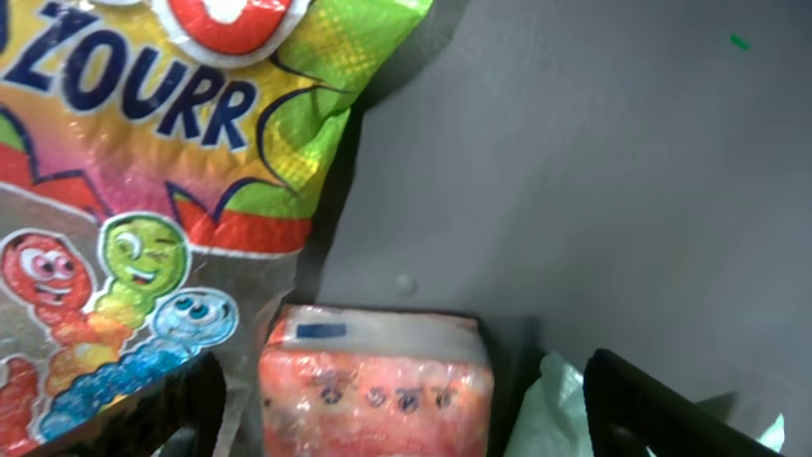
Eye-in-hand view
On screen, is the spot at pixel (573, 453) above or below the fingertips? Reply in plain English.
In the image, the spot at pixel (573, 453) is below the fingertips.
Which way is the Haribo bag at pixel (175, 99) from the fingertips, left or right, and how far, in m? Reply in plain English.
0.040 metres to the left, more or less.
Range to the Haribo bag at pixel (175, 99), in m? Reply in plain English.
0.072 metres from the camera.
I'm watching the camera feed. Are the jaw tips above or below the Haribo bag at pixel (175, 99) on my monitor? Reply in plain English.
In the shot, the jaw tips are below the Haribo bag at pixel (175, 99).
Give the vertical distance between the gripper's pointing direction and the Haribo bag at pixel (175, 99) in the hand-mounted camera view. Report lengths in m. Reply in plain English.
I'd say 0.061 metres up.
